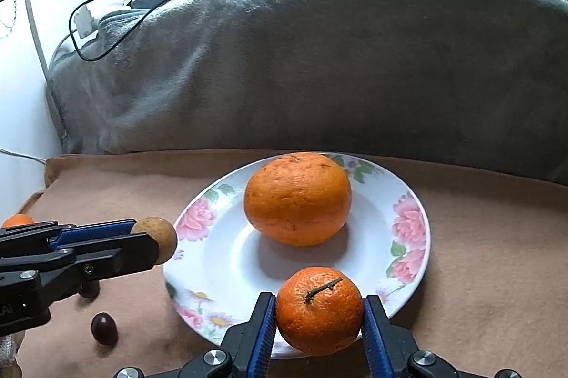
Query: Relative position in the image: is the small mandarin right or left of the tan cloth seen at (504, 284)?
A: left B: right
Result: A
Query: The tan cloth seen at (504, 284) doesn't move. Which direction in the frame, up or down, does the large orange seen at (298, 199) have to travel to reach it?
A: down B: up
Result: A
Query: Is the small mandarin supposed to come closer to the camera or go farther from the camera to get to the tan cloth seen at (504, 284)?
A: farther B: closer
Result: A
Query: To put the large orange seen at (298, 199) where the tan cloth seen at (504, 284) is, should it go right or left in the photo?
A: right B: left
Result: A
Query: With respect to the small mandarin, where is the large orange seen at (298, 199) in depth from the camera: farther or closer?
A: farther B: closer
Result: A
